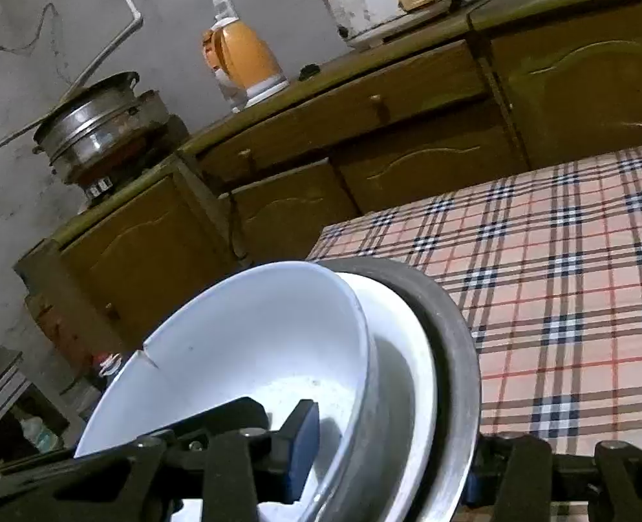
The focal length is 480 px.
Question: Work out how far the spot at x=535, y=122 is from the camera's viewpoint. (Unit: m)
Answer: Estimated at 0.762 m.

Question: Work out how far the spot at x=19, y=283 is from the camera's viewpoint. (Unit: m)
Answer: Estimated at 1.856 m.

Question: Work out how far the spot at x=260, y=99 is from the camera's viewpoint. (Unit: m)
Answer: Estimated at 1.129 m.

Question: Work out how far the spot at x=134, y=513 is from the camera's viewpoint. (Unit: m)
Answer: Estimated at 0.062 m.

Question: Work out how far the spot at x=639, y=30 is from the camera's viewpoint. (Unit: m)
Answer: Estimated at 0.579 m.

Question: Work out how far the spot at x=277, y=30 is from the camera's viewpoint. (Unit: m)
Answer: Estimated at 1.394 m.

